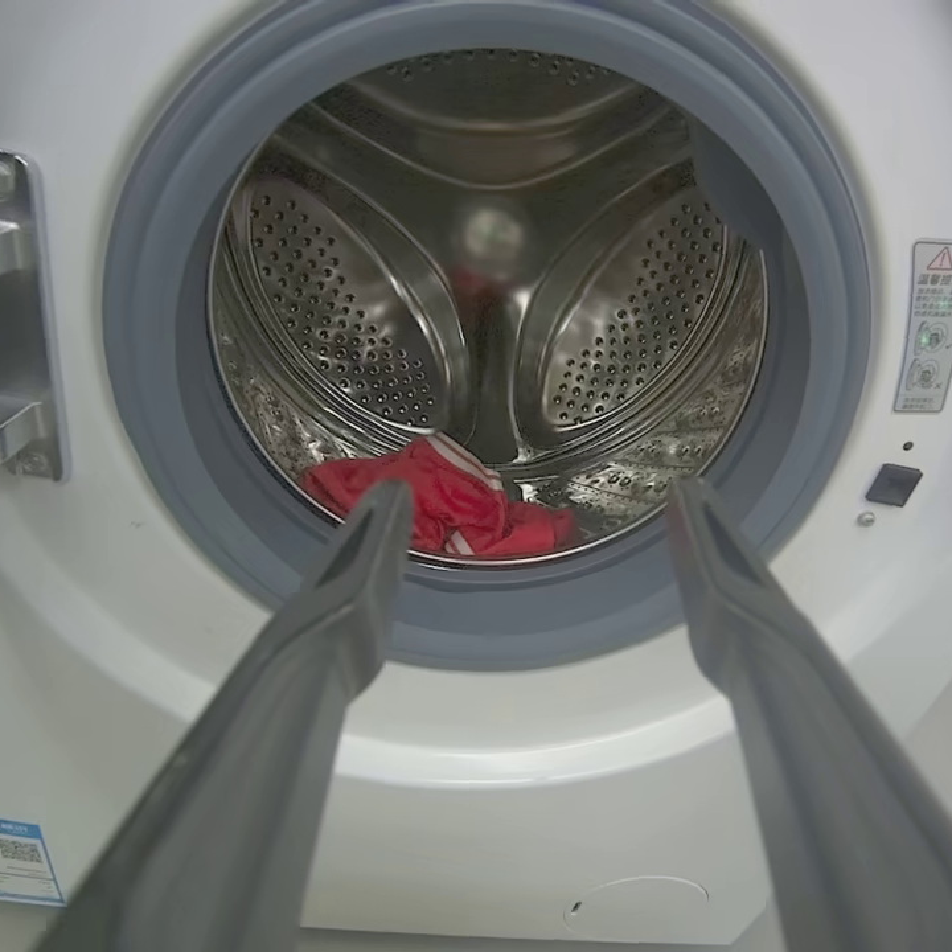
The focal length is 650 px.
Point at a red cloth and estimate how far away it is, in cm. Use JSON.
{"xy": [468, 520], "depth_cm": 51.4}
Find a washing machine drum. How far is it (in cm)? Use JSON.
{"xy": [492, 259], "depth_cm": 63.8}
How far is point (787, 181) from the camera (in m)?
0.255
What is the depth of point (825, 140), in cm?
25.3
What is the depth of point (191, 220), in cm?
25.2
